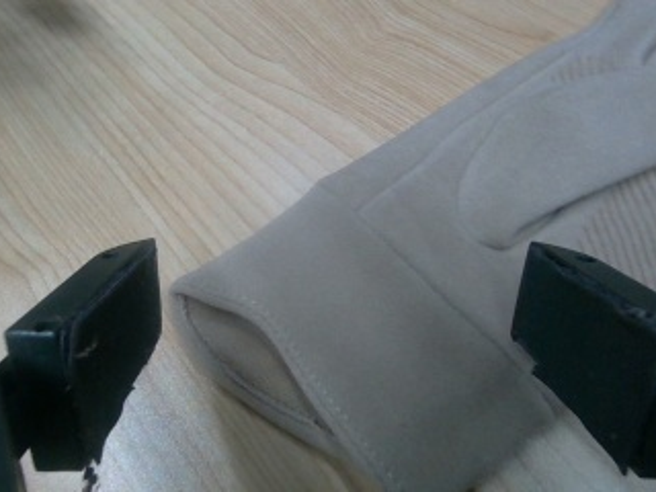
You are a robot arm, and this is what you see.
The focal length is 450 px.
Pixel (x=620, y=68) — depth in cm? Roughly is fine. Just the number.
17
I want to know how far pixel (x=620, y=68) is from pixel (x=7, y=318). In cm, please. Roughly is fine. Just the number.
23
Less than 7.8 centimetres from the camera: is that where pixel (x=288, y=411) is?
no
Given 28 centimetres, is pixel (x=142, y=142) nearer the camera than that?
yes
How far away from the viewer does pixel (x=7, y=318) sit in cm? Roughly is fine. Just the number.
12
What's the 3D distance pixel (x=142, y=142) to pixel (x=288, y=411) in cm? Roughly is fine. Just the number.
11
